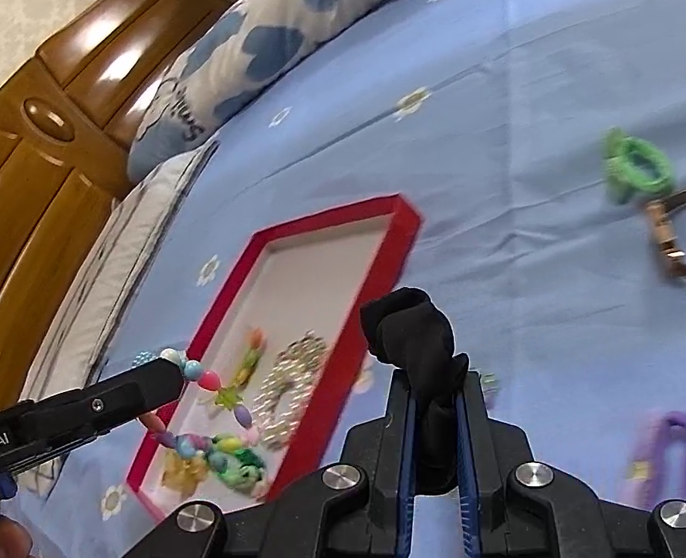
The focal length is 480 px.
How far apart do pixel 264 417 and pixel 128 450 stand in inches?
9.43

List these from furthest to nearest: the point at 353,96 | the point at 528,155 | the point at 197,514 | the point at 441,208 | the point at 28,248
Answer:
the point at 28,248
the point at 353,96
the point at 441,208
the point at 528,155
the point at 197,514

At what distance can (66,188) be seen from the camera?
1.100m

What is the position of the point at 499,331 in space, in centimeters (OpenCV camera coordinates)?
(8.3, 2.9, 24.3)

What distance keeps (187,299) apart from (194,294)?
19 mm

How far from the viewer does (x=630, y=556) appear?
0.188 feet

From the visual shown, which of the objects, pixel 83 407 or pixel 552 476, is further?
pixel 83 407

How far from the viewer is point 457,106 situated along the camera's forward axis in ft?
1.318

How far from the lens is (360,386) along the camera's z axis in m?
0.291

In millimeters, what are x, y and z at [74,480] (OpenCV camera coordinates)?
(-381, 272, 538)

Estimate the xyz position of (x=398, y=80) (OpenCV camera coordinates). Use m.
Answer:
(0.060, -0.233, 0.525)

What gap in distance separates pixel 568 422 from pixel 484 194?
0.577ft

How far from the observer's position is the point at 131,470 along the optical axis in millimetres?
382

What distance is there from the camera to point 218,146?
944 millimetres

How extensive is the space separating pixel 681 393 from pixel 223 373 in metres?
0.363

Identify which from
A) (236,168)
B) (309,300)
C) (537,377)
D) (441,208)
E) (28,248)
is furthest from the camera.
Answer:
(28,248)

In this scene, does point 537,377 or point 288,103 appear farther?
point 288,103

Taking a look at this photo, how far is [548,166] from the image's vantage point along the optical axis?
0.925 ft

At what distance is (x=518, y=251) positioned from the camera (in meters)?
0.265

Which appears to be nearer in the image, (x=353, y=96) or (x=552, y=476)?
(x=552, y=476)

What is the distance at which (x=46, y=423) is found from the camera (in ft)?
0.480

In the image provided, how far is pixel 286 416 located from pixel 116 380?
156 millimetres

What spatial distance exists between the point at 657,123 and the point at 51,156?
1324 millimetres
